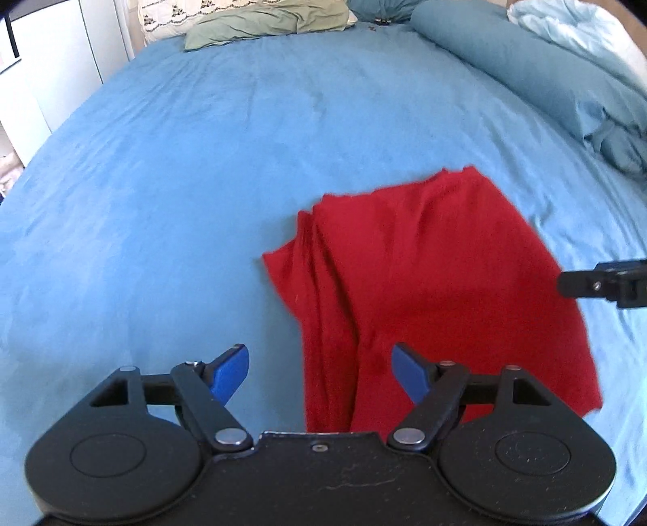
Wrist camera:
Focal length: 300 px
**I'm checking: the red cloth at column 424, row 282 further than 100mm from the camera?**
yes

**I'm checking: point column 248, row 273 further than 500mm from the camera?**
no

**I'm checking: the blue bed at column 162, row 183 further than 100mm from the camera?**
yes

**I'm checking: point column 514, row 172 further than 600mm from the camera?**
no

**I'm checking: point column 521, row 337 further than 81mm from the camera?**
yes

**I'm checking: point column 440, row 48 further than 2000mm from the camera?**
no

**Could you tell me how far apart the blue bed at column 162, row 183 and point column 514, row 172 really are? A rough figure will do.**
454mm

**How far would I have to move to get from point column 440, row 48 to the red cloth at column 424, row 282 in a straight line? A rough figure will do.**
My estimate is 883mm.

